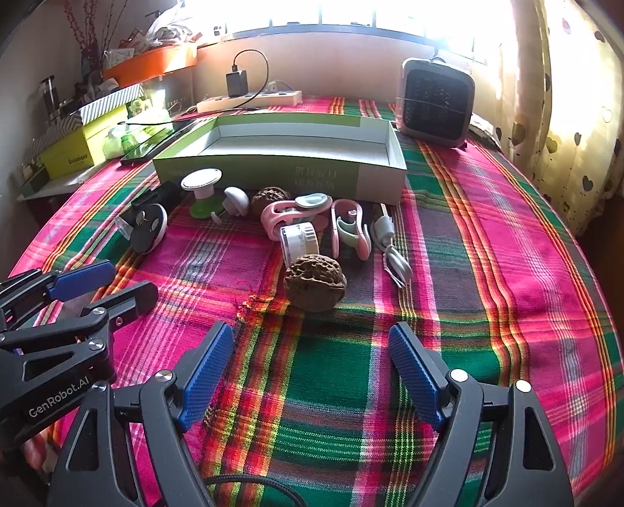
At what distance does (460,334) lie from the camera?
0.388 feet

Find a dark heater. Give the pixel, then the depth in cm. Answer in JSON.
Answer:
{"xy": [435, 102], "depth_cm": 27.5}

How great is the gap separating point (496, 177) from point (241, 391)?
15.11 inches

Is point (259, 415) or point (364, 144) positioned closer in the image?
point (259, 415)

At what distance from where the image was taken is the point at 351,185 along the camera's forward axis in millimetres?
194

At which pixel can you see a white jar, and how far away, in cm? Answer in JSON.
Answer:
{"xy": [298, 243], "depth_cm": 13.6}

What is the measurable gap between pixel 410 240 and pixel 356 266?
0.165 ft

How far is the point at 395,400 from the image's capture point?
0.311 feet

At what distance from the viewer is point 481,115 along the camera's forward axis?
498 millimetres

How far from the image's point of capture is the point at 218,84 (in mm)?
580

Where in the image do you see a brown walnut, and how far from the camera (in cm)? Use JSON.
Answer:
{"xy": [315, 281], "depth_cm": 11.6}

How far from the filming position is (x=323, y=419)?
91 mm

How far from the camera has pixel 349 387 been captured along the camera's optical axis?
10.1 cm

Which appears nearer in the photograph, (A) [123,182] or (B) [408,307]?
(B) [408,307]

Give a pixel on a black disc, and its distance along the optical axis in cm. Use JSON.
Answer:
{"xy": [150, 228], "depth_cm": 15.6}

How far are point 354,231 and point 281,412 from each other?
117 millimetres

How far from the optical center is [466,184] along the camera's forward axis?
9.41 inches

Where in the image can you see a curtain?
[572,112]

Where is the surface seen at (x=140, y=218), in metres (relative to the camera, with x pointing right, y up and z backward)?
(-0.135, 0.028, -0.161)

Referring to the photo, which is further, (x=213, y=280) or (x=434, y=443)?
(x=213, y=280)

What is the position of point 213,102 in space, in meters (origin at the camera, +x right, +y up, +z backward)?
(-0.236, 0.368, -0.486)

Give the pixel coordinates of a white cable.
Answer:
(393, 257)

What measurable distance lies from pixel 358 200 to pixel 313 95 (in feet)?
1.728
